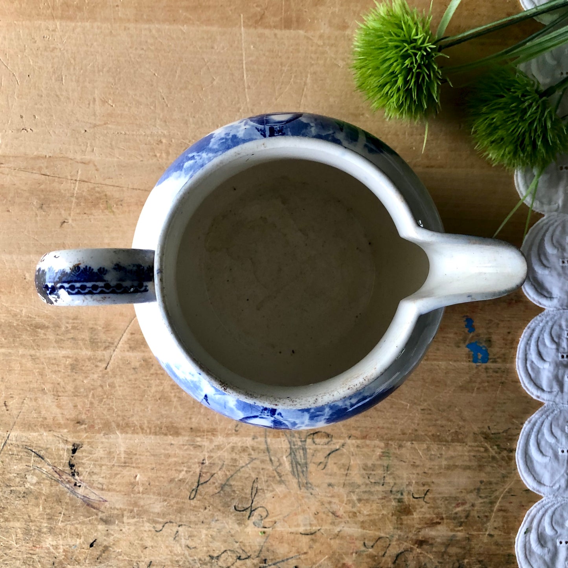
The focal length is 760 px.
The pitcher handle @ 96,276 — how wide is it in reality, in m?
~0.027 m.
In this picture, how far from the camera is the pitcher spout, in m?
~0.376 m.
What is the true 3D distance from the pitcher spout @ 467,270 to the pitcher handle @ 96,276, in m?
~0.180 m.
